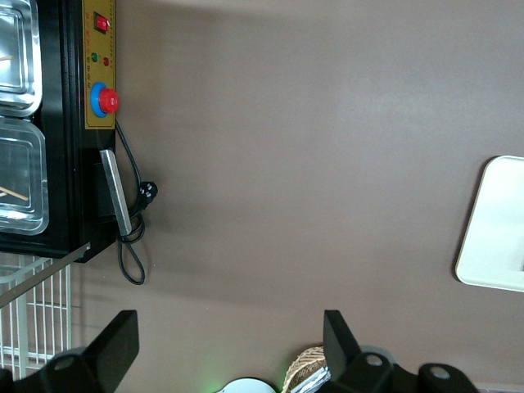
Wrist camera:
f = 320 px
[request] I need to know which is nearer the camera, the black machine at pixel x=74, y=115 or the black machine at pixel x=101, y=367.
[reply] Going with the black machine at pixel x=101, y=367.
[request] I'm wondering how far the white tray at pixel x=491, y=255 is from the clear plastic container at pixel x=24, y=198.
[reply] Somewhere around 827 mm.
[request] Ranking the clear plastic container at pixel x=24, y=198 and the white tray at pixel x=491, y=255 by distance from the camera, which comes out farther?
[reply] the white tray
